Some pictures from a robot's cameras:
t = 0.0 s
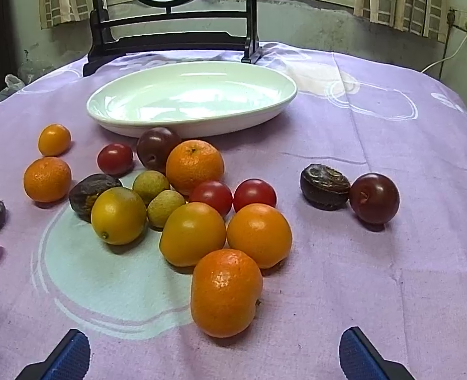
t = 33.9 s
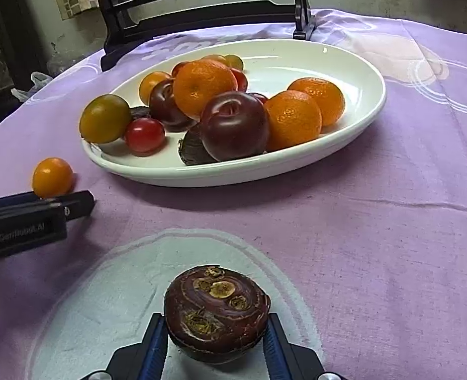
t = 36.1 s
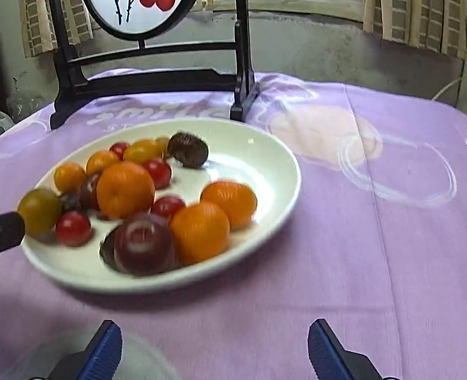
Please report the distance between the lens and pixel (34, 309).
Around 18.8cm.
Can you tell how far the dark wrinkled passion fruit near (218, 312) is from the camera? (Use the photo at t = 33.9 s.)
Around 10.3cm.
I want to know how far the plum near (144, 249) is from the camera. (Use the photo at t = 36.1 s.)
Around 16.1cm.
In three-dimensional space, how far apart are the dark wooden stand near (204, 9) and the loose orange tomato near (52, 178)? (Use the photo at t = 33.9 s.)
Around 39.5cm.
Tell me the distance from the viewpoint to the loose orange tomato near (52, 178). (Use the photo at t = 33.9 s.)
Around 21.7cm.
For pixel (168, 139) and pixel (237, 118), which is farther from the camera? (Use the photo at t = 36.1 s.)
Pixel (237, 118).
